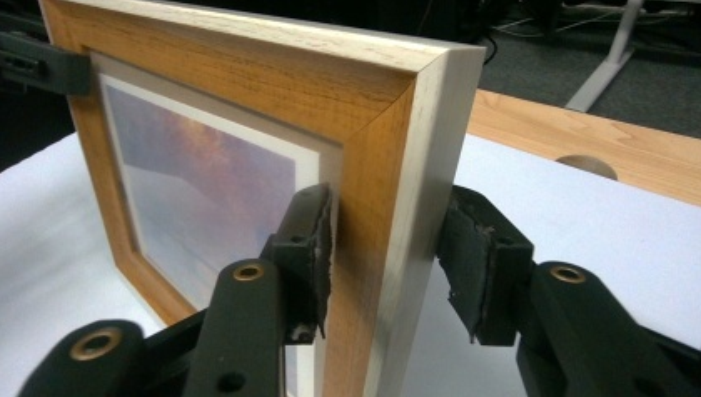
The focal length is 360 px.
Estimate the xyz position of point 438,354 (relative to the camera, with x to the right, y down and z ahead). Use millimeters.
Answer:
(51, 90, 209)

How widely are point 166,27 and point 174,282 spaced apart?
15.9 cm

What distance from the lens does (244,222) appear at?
0.144 m

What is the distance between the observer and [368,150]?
0.268 feet

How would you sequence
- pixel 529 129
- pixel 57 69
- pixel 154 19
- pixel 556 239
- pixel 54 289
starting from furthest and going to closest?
pixel 529 129, pixel 54 289, pixel 556 239, pixel 57 69, pixel 154 19

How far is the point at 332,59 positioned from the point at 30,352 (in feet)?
1.066

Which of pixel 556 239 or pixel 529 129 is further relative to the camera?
pixel 529 129

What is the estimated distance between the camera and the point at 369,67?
0.075m

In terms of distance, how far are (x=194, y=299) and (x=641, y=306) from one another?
0.260m

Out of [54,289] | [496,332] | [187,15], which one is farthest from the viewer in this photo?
[54,289]

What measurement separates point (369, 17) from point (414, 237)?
149.9 centimetres

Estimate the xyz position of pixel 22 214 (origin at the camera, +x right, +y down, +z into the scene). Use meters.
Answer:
(-0.345, 0.017, 0.378)

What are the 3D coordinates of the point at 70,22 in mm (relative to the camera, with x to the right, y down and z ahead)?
(-154, -97, 198)

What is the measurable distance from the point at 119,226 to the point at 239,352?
244mm

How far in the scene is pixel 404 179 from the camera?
76mm

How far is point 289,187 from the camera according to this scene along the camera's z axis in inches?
4.31

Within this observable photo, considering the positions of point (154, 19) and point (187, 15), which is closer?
point (187, 15)

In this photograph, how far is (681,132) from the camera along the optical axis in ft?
3.619

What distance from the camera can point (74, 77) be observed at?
0.195 metres

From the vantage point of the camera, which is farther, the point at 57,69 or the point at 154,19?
the point at 57,69

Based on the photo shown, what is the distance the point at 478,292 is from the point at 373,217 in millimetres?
28

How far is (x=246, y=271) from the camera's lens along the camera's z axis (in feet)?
0.226

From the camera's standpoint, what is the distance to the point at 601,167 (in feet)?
1.000
